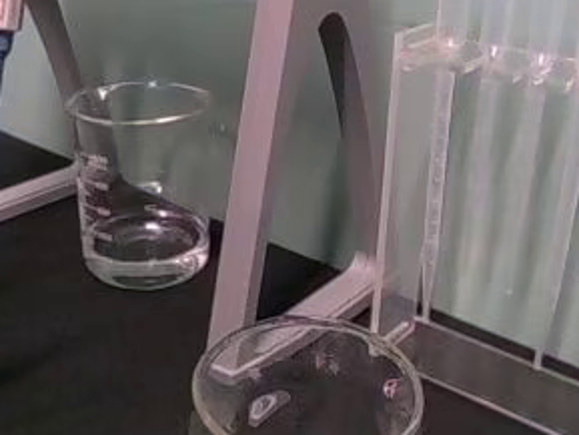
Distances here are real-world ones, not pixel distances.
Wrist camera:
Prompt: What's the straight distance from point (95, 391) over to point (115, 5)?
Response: Best guess: 32.3 cm.

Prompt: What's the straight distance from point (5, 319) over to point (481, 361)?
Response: Best guess: 28.0 cm.

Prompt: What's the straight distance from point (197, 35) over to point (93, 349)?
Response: Best guess: 24.1 cm.

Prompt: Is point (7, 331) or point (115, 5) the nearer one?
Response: Closer: point (7, 331)

